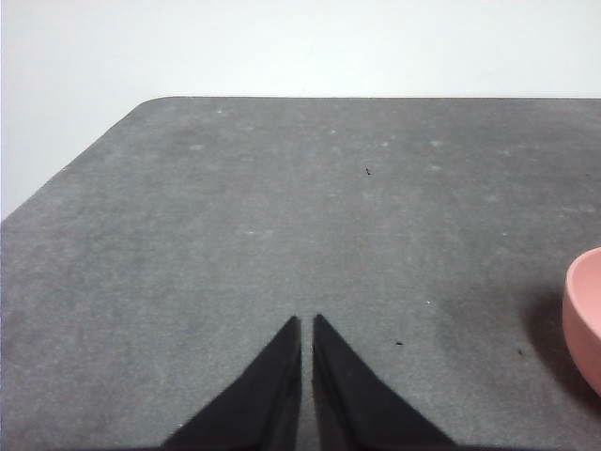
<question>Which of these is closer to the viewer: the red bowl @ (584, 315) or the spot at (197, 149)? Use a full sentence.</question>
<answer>The red bowl @ (584, 315) and the spot at (197, 149) differ in depth, and the closer of them is the red bowl @ (584, 315).</answer>
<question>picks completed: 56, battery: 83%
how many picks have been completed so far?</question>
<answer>56 picks</answer>
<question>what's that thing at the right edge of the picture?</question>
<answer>it's a pink rounded object, probably a bowl or cup, partly cut off by the edge of the frame.</answer>
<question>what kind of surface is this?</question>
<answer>a dark grey, speckled tabletop</answer>
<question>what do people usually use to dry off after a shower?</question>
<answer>a towel</answer>
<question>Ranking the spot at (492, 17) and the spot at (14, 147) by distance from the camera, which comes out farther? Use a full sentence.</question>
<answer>Given the spot at (492, 17) and the spot at (14, 147), the farther one from the lens is the spot at (14, 147).</answer>
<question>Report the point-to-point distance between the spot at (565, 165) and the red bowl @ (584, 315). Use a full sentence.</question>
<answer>The distance from the spot at (565, 165) to the red bowl @ (584, 315) is 33.1 centimetres.</answer>
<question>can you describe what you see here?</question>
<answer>a mostly empty dark grey tabletop against a pale background, with dark gripper fingers at the bottom and part of a pink rounded object on the right.</answer>
